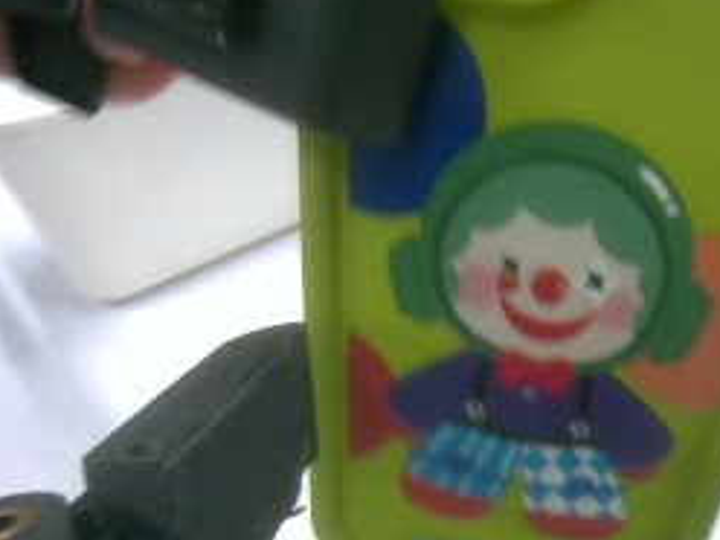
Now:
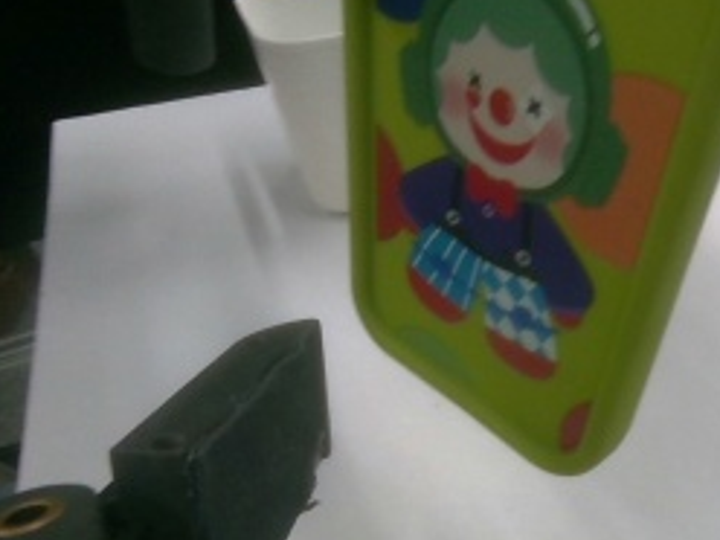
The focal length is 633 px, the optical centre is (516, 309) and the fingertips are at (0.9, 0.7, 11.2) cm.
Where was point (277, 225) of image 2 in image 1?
[38, 327]
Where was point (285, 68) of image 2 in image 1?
[6, 150]
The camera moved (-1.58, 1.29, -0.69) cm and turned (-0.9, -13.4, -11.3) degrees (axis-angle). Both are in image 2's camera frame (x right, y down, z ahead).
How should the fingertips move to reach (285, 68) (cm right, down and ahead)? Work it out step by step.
Match in image 1: (6, 150)
Lens distortion: small, but the shift is too small to rely on once the turn is undone
Depth by eye ≈ 28.1 cm
Right of the camera = (x − centre x) × depth ÷ focal length = (285 − 516) × 28.1 ÷ 633 = -10.3 cm
Down from the camera = (y − centre y) × depth ÷ focal length = (68 − 309) × 28.1 ÷ 633 = -10.7 cm
From the fingertips = (right, down, depth) − fingertips = (-10.3, -10.7, 28.1) − (0.9, 0.7, 11.2) = (-11.2, -11.4, 16.9) cm
If I closed now, would that point be between the fingertips? no
